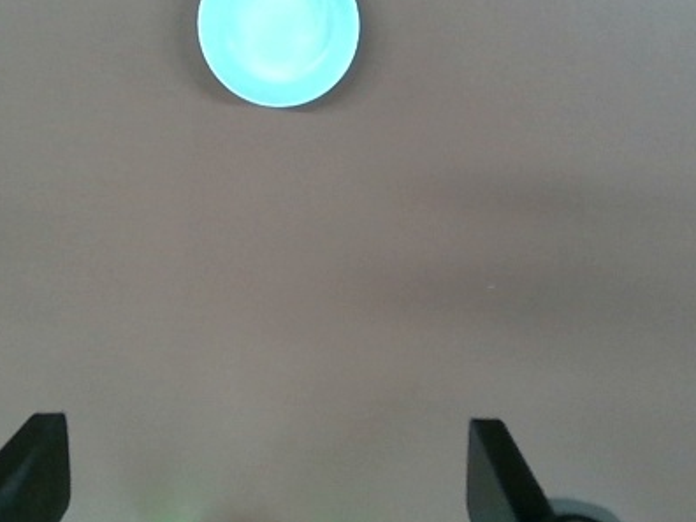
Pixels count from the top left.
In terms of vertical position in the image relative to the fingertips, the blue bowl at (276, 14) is further up.
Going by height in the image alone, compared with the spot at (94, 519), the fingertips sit higher.
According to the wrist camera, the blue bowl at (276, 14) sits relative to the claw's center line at 151 mm up.
